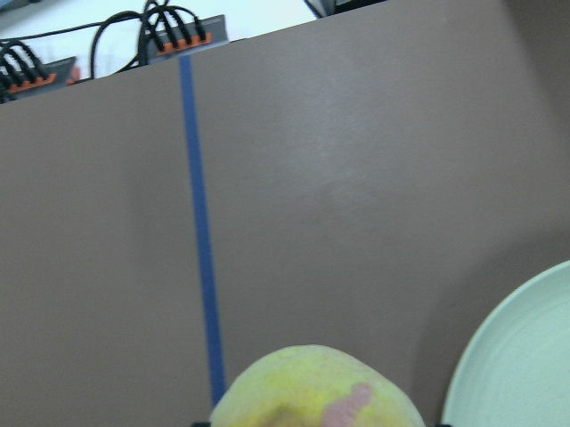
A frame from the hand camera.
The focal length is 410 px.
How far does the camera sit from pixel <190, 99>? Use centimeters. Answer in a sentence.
The camera sees pixel <190, 99> at a depth of 33 cm.
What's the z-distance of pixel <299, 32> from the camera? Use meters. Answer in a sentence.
Pixel <299, 32> lies at roughly 0.33 m from the camera.
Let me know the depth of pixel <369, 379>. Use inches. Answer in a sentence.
The camera sees pixel <369, 379> at a depth of 6 in.
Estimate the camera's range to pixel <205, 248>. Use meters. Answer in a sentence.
From the lens, pixel <205, 248> is about 0.29 m away.
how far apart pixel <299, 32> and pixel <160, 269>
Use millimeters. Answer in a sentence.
The distance from pixel <299, 32> to pixel <160, 269> is 214 mm.
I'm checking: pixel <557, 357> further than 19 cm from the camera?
yes
